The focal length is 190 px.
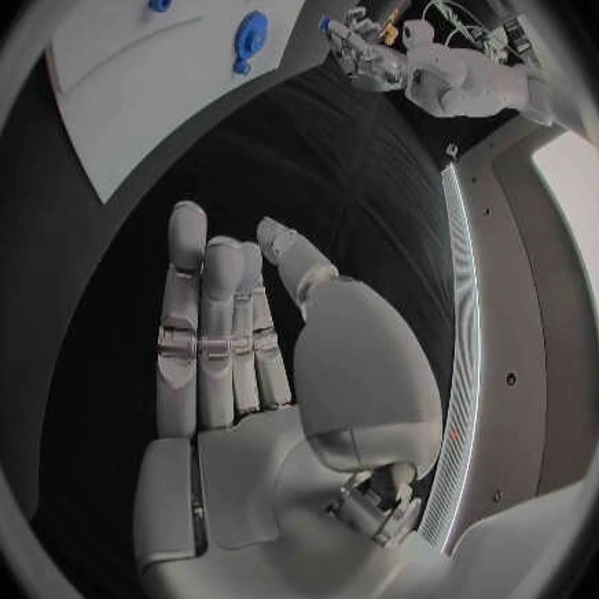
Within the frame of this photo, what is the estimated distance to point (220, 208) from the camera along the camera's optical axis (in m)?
0.621

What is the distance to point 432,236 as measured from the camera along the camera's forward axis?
54.21 inches

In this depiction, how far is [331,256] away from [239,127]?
0.679 m

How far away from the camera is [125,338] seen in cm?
36.4

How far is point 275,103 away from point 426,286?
1.385 metres

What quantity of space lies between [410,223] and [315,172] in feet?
2.719

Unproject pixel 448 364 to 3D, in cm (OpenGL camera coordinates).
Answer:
(119.2, -41.2, -116.7)

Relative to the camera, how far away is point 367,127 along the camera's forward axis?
127.4 cm

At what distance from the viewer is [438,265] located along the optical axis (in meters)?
1.340

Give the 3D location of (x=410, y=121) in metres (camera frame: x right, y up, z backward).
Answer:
(1.671, 2.114, -1.993)

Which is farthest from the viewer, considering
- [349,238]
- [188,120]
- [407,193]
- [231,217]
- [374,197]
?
[407,193]

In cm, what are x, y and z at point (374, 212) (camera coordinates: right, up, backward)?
(45.2, 41.9, -101.8)

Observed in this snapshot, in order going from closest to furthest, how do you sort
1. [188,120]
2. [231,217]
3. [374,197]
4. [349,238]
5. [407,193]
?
1. [188,120]
2. [231,217]
3. [349,238]
4. [374,197]
5. [407,193]

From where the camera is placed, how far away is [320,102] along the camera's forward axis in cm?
105.7

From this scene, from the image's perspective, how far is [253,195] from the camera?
69.0 cm

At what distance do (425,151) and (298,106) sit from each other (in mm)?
2193

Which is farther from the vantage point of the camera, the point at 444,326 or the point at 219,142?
the point at 444,326

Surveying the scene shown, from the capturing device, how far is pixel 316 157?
895 millimetres

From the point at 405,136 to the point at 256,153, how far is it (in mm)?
2068

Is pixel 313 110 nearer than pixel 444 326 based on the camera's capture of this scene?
Yes

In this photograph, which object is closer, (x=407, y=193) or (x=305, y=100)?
(x=305, y=100)

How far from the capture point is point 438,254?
4.538 ft

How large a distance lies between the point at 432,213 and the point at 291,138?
151.8cm
